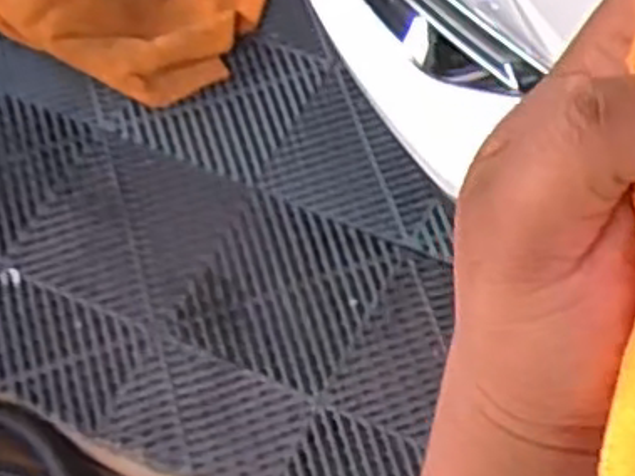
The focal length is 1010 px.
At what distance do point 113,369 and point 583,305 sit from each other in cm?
96.9

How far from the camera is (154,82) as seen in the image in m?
1.309

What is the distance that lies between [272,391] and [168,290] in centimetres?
18.0

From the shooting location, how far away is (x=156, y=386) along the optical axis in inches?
44.39

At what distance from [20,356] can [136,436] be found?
0.535 feet

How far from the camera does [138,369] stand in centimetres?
113.8

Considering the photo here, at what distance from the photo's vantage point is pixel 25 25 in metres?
1.365

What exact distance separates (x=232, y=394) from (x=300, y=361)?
0.081 m

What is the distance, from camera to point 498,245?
0.220 meters

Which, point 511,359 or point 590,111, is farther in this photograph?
point 511,359

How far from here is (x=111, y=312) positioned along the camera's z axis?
1.177 m

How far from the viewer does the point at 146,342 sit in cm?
115.1

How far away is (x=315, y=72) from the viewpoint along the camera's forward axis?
1303 mm

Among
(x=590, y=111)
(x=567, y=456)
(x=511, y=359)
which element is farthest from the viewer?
(x=567, y=456)

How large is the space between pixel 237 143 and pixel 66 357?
1.039 feet

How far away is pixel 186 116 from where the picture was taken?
1.298m

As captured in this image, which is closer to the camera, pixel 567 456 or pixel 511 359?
pixel 511 359

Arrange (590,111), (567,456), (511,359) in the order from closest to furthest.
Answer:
(590,111) → (511,359) → (567,456)

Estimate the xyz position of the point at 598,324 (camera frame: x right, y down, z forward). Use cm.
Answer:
(6.4, 2.0, 22.5)

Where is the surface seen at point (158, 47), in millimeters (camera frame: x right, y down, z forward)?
(-183, -227, 1325)

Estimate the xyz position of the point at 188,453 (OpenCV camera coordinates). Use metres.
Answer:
(-0.130, 0.224, 1.079)

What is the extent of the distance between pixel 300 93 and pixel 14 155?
1.120 feet
